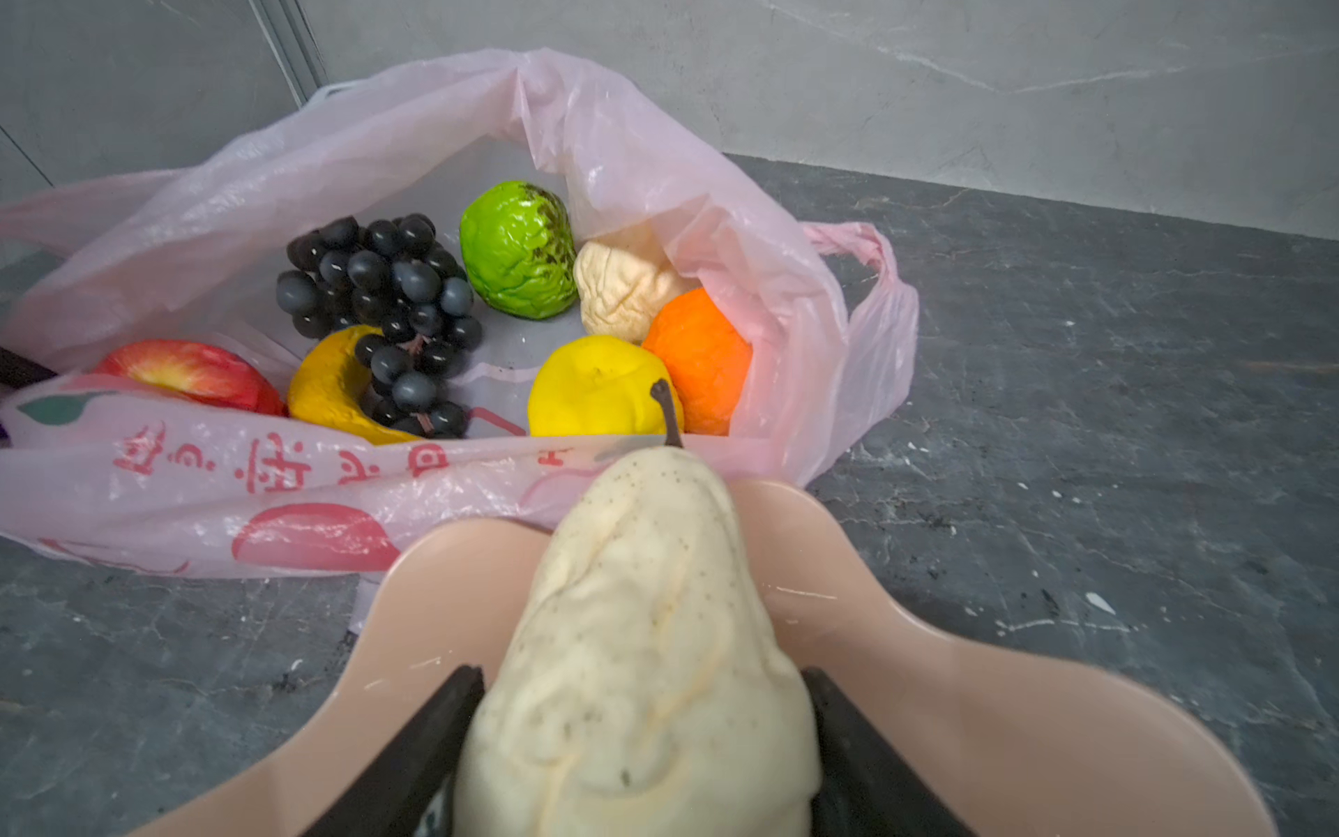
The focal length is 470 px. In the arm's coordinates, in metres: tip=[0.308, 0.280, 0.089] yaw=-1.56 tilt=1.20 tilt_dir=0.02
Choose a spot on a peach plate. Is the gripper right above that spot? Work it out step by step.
Peach plate: pixel (978, 689)
Going straight down, the gripper lands at: (642, 759)
Gap right in the image ≈ 0.086 m
Gap up in the image ≈ 0.005 m
Image right, in the arm's axes = (cos(yaw), sin(yaw)) = (cos(-1.56), sin(-1.56)) = (0.011, -1.000)
Image up, in the arm's axes = (-sin(yaw), cos(yaw)) = (1.000, 0.011)
Move = gap right × image right + gap up × image up = 0.086 × (0.011, -1.000) + 0.005 × (1.000, 0.011) = (0.006, -0.086) m
Goal = tip + move = (0.308, 0.280) + (0.006, -0.086) = (0.314, 0.194) m
Length of the move = √(0.006² + (-0.086)²) = 0.086 m
Lined up (within 0.02 m)? 0.086 ≥ 0.02, so no
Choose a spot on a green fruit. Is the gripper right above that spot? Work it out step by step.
Green fruit: pixel (518, 250)
Going straight down, the gripper lands at: (642, 759)
Gap right in the image ≈ -0.063 m
Gap up in the image ≈ 0.208 m
Image right, in the arm's axes = (cos(yaw), sin(yaw)) = (cos(-1.56), sin(-1.56)) = (0.011, -1.000)
Image up, in the arm's axes = (-sin(yaw), cos(yaw)) = (1.000, 0.011)
Move = gap right × image right + gap up × image up = -0.063 × (0.011, -1.000) + 0.208 × (1.000, 0.011) = (0.207, 0.065) m
Goal = tip + move = (0.308, 0.280) + (0.207, 0.065) = (0.515, 0.345) m
Length of the move = √(0.207² + 0.065²) = 0.217 m
Lined up (within 0.02 m)? 0.217 ≥ 0.02, so no
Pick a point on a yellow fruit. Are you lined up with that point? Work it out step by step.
Yellow fruit: pixel (598, 391)
Going straight down, the gripper lands at: (642, 759)
Gap right in the image ≈ -0.014 m
Gap up in the image ≈ 0.096 m
Image right, in the arm's axes = (cos(yaw), sin(yaw)) = (cos(-1.56), sin(-1.56)) = (0.011, -1.000)
Image up, in the arm's axes = (-sin(yaw), cos(yaw)) = (1.000, 0.011)
Move = gap right × image right + gap up × image up = -0.014 × (0.011, -1.000) + 0.096 × (1.000, 0.011) = (0.096, 0.015) m
Goal = tip + move = (0.308, 0.280) + (0.096, 0.015) = (0.404, 0.295) m
Length of the move = √(0.096² + 0.015²) = 0.097 m
Lined up (within 0.02 m)? 0.097 ≥ 0.02, so no
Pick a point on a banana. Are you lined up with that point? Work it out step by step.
Banana: pixel (326, 391)
Going straight down, the gripper lands at: (642, 759)
Gap right in the image ≈ -0.147 m
Gap up in the image ≈ 0.134 m
Image right, in the arm's axes = (cos(yaw), sin(yaw)) = (cos(-1.56), sin(-1.56)) = (0.011, -1.000)
Image up, in the arm's axes = (-sin(yaw), cos(yaw)) = (1.000, 0.011)
Move = gap right × image right + gap up × image up = -0.147 × (0.011, -1.000) + 0.134 × (1.000, 0.011) = (0.132, 0.148) m
Goal = tip + move = (0.308, 0.280) + (0.132, 0.148) = (0.440, 0.428) m
Length of the move = √(0.132² + 0.148²) = 0.198 m
Lined up (within 0.02 m)? 0.198 ≥ 0.02, so no
